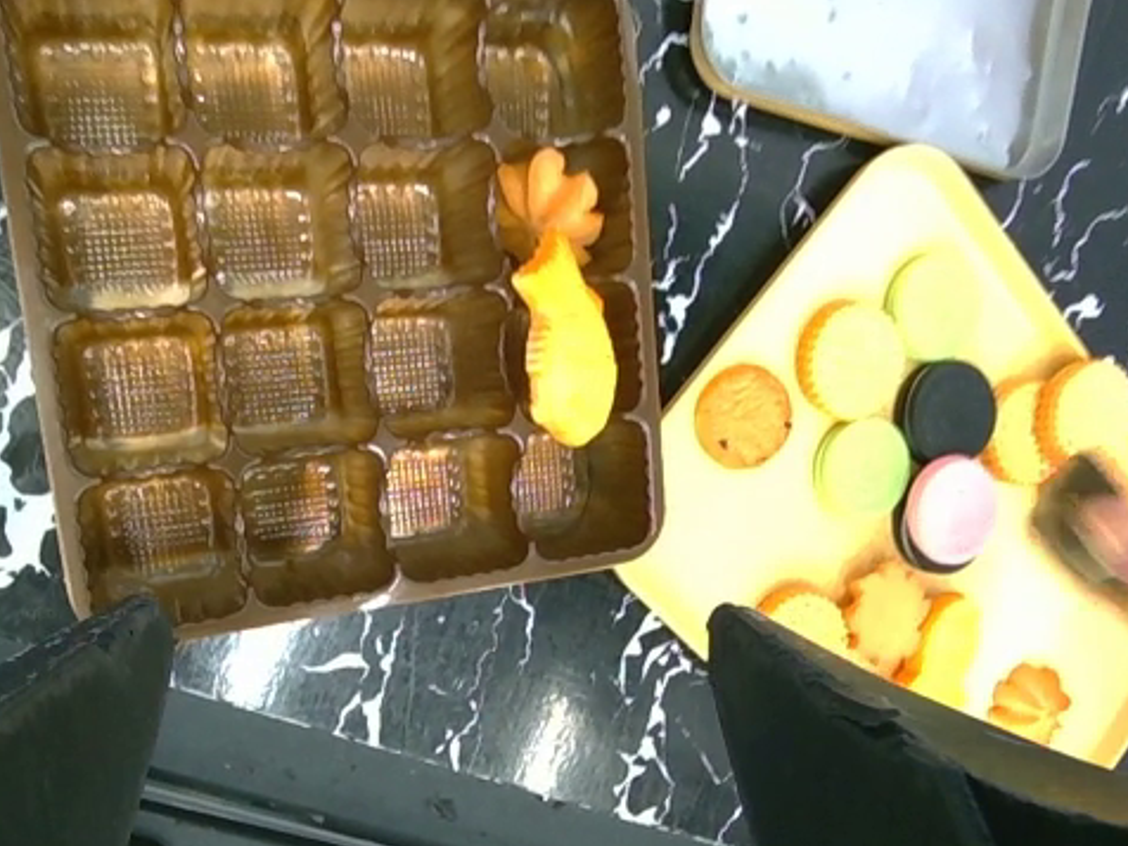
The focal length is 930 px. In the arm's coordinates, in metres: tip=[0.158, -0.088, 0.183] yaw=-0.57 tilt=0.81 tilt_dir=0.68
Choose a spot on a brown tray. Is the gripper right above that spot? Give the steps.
Brown tray: at (250, 141)
Going straight down, the gripper lands at: (293, 512)
Offset right in the picture ≈ -0.013 m
Offset up in the picture ≈ 0.114 m
Picture right, in the arm's axes = (cos(yaw), sin(yaw)) = (cos(-0.57), sin(-0.57)) = (0.842, -0.540)
Picture up, in the arm's axes = (-sin(yaw), cos(yaw)) = (0.540, 0.842)
Move = offset right × picture right + offset up × picture up = -0.013 × (0.842, -0.540) + 0.114 × (0.540, 0.842) = (0.051, 0.103) m
New position = tip + move = (0.158, -0.088) + (0.051, 0.103) = (0.209, 0.015) m
Distance to move = √(0.051² + 0.103²) = 0.115 m
Lined up (within 0.02 m)? 0.115 ≥ 0.02, so no
